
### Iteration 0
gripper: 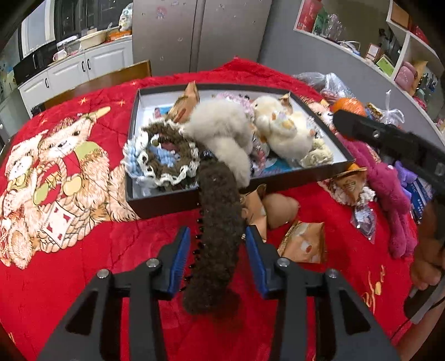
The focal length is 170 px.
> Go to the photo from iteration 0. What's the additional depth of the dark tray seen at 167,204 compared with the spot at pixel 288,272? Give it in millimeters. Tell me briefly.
by 78 millimetres

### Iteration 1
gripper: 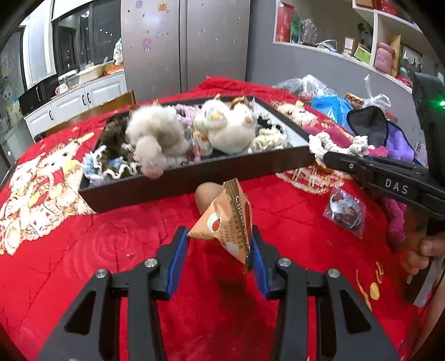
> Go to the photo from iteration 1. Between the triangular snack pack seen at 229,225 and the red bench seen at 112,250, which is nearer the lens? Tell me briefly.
The triangular snack pack is closer.
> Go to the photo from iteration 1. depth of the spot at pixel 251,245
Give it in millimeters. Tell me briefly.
I'd estimate 93 millimetres.
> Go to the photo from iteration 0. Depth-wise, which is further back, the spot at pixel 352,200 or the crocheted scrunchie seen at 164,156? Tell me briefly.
The spot at pixel 352,200 is more distant.
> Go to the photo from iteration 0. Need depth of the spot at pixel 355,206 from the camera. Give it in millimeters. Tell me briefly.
The depth is 199 millimetres.
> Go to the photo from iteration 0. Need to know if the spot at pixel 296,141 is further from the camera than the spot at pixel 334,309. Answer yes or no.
yes
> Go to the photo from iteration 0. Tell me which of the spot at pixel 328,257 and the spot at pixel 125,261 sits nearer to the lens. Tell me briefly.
The spot at pixel 125,261, it seems.
